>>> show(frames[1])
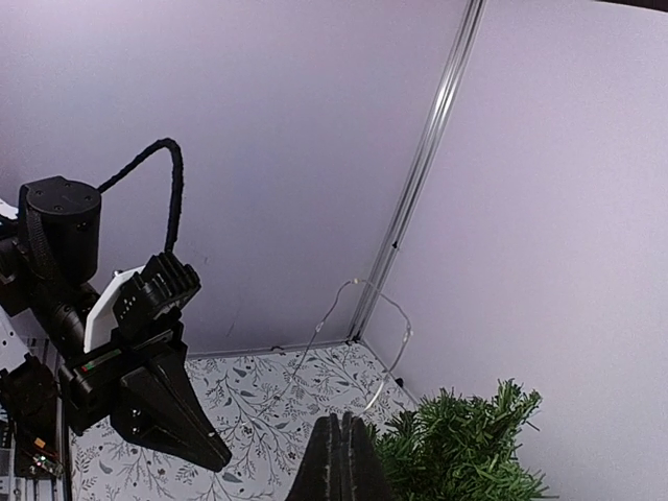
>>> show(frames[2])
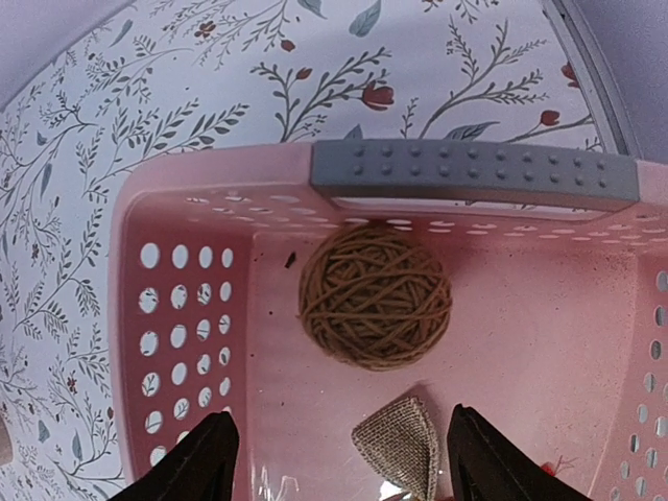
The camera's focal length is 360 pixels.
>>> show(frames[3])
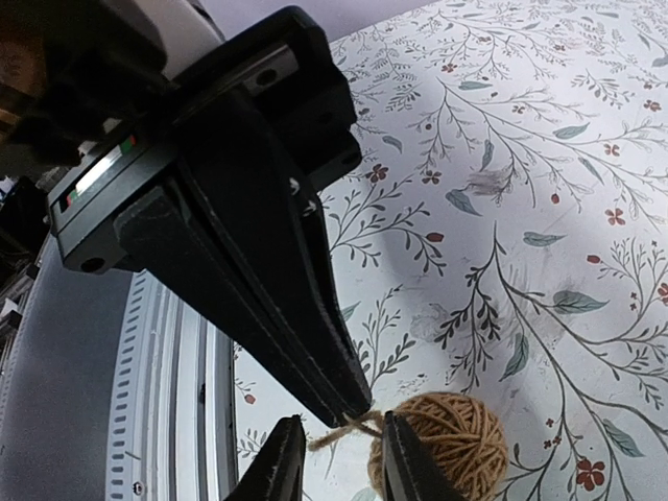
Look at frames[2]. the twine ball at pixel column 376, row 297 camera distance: 102 mm
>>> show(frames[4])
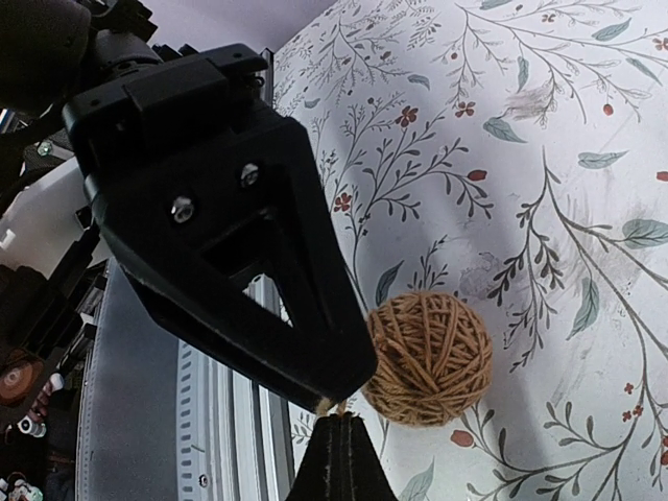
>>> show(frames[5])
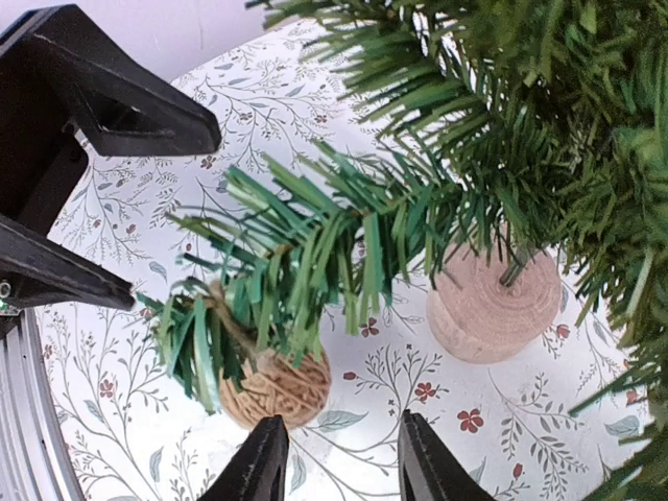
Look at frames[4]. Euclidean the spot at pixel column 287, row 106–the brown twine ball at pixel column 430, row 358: 339 mm
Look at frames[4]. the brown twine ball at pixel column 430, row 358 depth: 109 mm
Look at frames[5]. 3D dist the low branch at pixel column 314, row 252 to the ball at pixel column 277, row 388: 93 mm
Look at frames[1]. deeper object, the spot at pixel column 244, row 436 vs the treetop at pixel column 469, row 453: the spot at pixel column 244, row 436
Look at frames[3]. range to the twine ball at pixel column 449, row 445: 100 mm
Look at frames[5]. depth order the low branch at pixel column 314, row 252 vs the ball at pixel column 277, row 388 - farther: the ball
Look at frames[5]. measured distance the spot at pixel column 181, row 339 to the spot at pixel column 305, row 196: 43 mm
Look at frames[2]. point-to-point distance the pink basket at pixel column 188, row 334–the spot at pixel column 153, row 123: 143 mm
